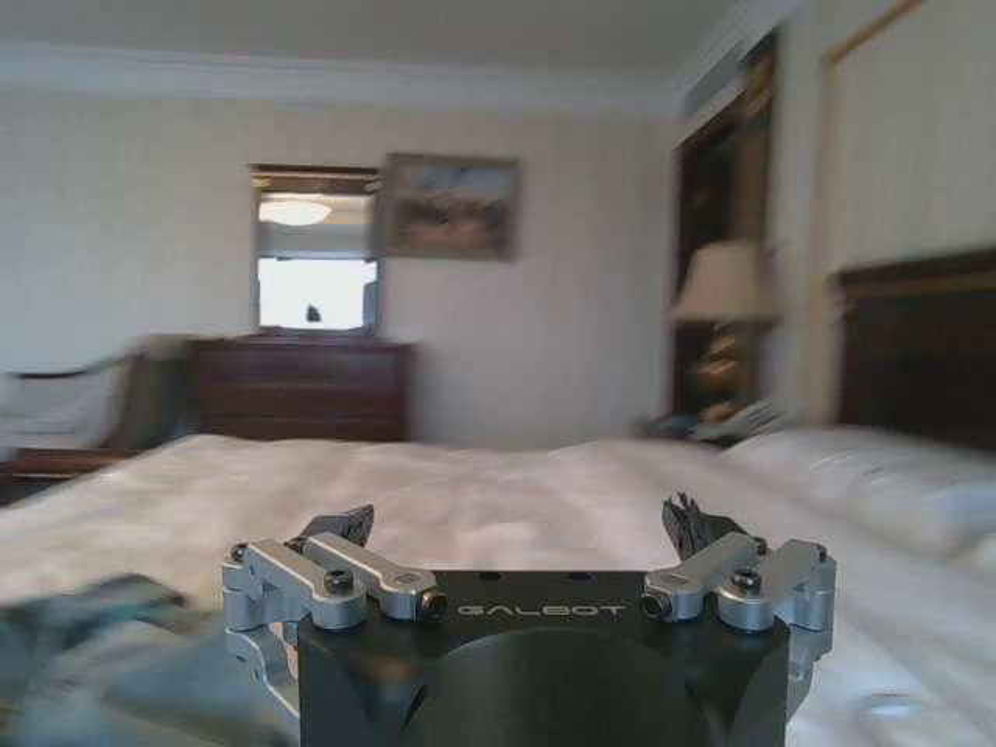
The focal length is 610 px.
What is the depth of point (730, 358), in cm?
249.4
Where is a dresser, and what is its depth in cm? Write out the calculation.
Location: (265, 388)
Endpoints: (193, 387), (406, 390)
Span in the image = √((406 − 193)² + (390 − 387)²) = 213 px
Actual span ≈ 111.2 cm
Depth = focal length × actual span ÷ span in the image = 610 × 111.2 ÷ 213 = 318.5 cm
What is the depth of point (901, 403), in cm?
176.3
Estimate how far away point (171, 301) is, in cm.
359.5
